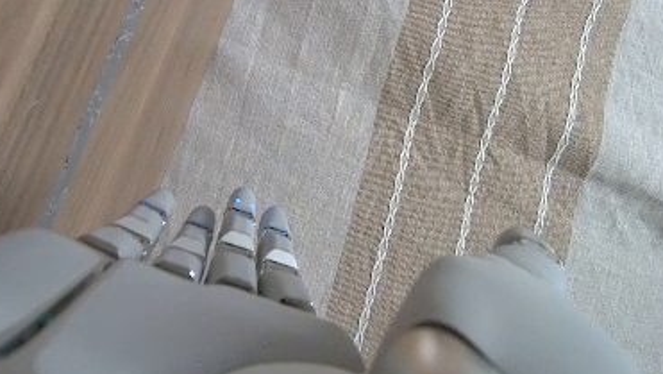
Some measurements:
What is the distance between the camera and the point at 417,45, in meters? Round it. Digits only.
0.57

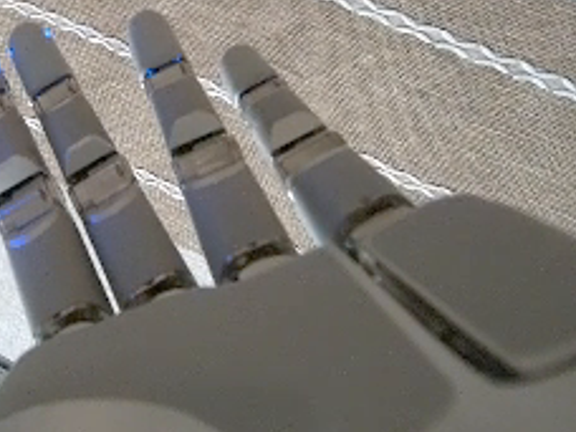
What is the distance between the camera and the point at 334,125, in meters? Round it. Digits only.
0.52

